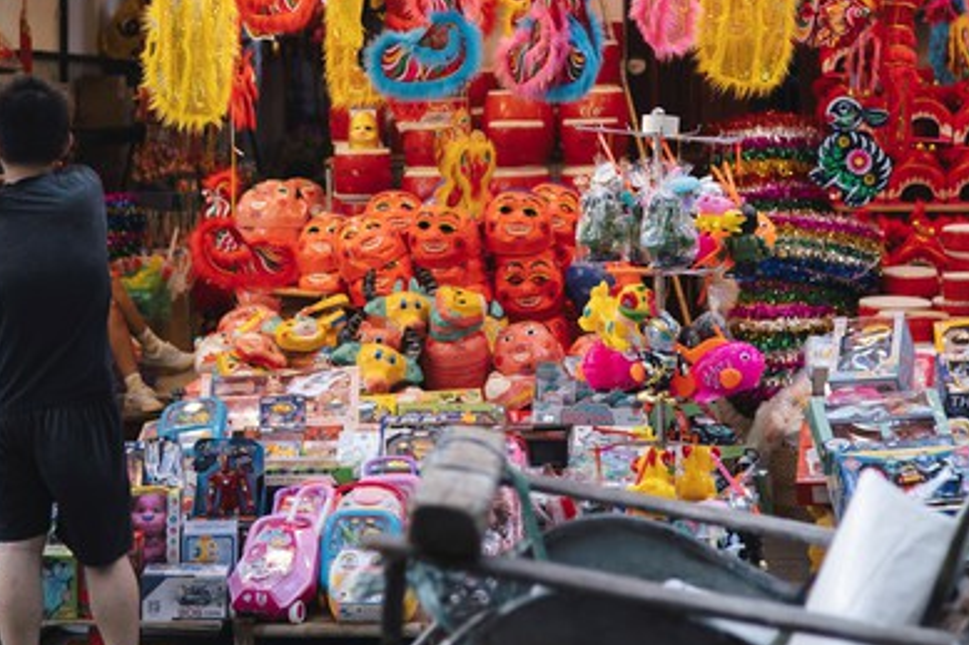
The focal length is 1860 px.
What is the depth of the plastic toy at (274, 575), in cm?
478.9
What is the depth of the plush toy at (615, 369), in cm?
539.8
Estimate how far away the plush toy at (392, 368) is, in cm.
631.2
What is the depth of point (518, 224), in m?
6.96
